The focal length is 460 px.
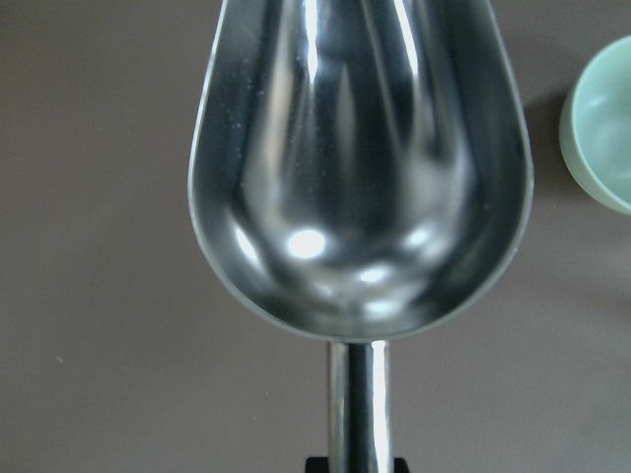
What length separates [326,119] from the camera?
133 mm

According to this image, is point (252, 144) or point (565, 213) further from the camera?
point (565, 213)

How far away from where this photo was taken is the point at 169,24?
0.379m

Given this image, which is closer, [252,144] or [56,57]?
[252,144]

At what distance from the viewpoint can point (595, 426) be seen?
0.344m

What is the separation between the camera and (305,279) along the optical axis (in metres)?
0.128

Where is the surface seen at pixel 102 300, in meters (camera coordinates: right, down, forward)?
(-0.167, 0.051, 0.354)

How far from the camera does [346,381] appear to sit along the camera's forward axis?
4.24 inches

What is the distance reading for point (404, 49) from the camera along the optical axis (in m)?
0.132

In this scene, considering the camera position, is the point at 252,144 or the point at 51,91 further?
the point at 51,91

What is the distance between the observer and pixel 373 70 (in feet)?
0.434

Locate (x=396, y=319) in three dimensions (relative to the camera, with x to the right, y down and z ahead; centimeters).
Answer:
(2.1, 2.3, 12.1)

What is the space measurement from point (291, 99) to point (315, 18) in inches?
0.97

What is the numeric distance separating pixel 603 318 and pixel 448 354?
4.91 inches

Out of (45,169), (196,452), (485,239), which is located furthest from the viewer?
(45,169)

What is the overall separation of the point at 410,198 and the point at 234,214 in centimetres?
5.1

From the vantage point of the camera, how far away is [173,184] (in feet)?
1.195

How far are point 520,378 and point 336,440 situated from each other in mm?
291

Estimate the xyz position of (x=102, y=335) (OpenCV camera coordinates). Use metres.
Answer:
(-0.165, 0.078, 0.351)

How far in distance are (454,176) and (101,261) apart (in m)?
0.310

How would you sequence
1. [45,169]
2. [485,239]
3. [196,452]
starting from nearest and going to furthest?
1. [485,239]
2. [196,452]
3. [45,169]

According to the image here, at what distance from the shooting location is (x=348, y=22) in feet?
0.435

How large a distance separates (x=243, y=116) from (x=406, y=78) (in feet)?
0.160
